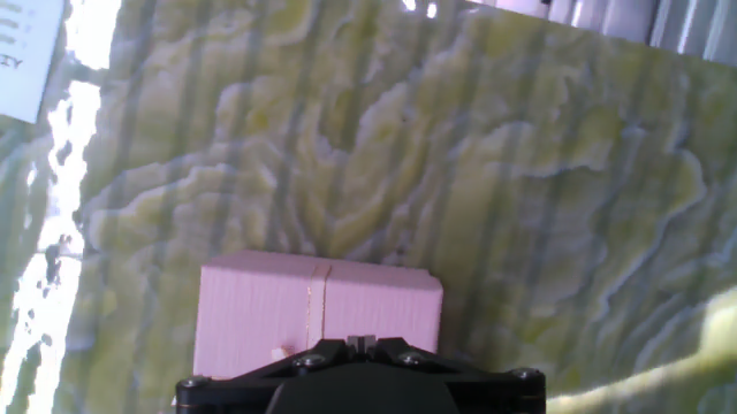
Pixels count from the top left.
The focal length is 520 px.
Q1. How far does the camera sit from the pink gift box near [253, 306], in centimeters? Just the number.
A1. 32.3

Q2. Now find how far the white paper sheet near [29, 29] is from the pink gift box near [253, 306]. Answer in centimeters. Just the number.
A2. 26.7

